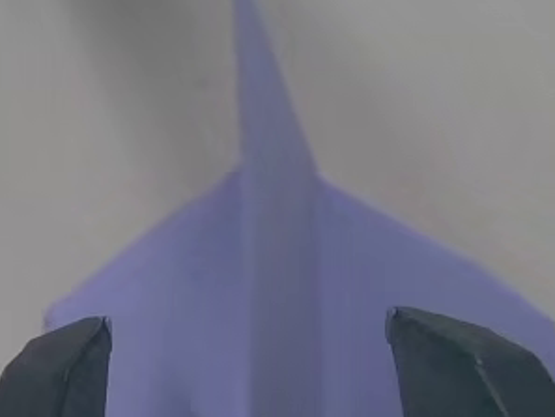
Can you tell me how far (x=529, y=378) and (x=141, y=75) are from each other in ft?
0.40

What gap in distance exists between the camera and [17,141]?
0.522 feet

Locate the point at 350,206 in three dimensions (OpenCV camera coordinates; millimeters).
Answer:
(14, 0, 152)

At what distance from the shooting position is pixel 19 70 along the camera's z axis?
17.0 centimetres

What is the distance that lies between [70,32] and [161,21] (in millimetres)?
22

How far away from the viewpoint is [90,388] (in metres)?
0.08

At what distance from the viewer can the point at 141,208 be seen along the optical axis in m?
0.15

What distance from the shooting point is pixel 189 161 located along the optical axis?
15.7 centimetres

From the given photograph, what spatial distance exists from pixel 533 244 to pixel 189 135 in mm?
75

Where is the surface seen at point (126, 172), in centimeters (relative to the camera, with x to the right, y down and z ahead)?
(-3.3, -0.8, 15.6)

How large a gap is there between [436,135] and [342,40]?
33 mm

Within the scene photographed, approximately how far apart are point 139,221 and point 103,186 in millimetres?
13

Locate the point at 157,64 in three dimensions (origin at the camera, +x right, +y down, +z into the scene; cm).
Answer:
(-2.8, -3.4, 17.2)

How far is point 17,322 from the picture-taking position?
137mm

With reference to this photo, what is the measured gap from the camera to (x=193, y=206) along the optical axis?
147mm

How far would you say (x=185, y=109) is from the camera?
0.544 ft

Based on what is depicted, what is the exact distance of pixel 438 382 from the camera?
8.5 cm

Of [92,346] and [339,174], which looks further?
[339,174]
